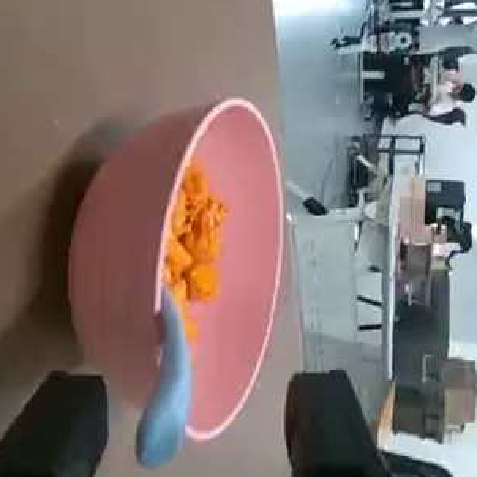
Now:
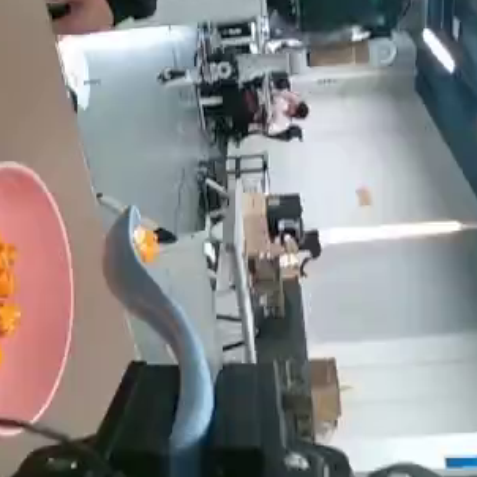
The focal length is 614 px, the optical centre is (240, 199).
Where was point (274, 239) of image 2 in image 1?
[429, 226]
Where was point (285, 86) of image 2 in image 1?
[453, 66]
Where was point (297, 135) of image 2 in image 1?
[460, 119]
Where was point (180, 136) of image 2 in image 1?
[337, 108]
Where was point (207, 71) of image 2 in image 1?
[384, 40]
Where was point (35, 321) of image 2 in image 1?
[235, 296]
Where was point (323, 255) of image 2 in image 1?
[472, 250]
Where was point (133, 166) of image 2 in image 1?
[288, 134]
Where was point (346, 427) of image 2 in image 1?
out of view
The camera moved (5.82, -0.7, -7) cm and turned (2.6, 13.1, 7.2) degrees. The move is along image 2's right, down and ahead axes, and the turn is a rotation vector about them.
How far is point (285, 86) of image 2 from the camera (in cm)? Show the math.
Same point in image 1: (453, 66)
Lens distortion: small
Without the rotation = (453, 66) rotated by (-2.6, -13.1, -7.2) degrees = (289, 85)
Shift in x = 289 - 285 = 4 px, too small to triangulate
Estimated depth: about 613.2 cm
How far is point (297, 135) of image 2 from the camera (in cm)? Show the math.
Same point in image 1: (460, 119)
Lens distortion: small
Without the rotation = (460, 119) rotated by (-2.6, -13.1, -7.2) degrees = (302, 134)
Shift in x = 302 - 297 = 5 px, too small to triangulate
Estimated depth: about 611.8 cm
